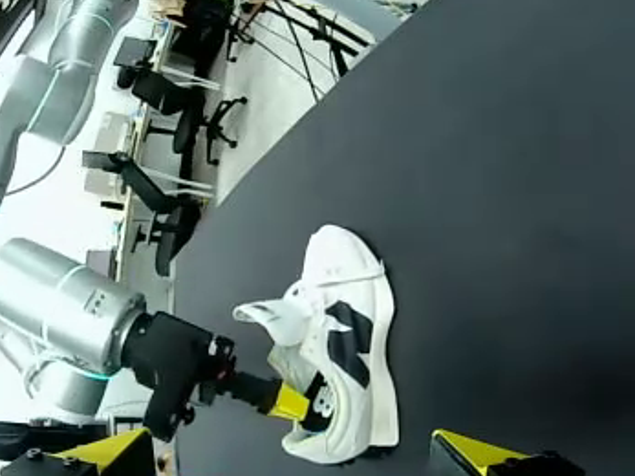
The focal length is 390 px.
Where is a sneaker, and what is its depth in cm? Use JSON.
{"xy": [330, 319], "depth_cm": 41.7}
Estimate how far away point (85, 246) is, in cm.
317.0
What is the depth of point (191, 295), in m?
1.069
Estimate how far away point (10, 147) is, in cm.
45.4
